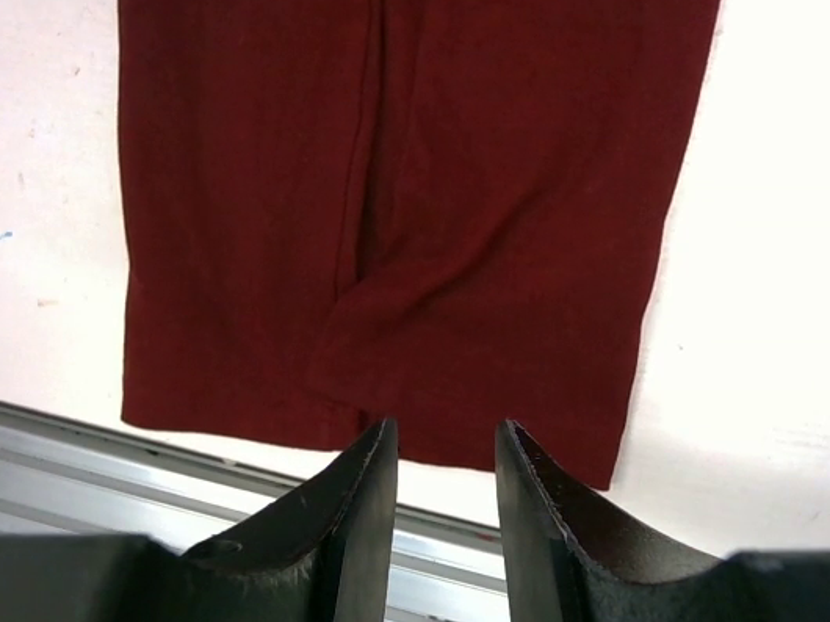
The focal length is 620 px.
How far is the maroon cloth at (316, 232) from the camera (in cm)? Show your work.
Physical size ≈ 22.3 cm
Edges: (127, 232), (661, 232)
Size in the image = 661 - 127 = 534 px
Depth = focal length × physical size / size in the image = 620 × 22.3 / 534 = 25.9 cm
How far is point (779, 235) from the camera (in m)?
0.24
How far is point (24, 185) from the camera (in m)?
0.28
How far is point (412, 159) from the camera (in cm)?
24.3
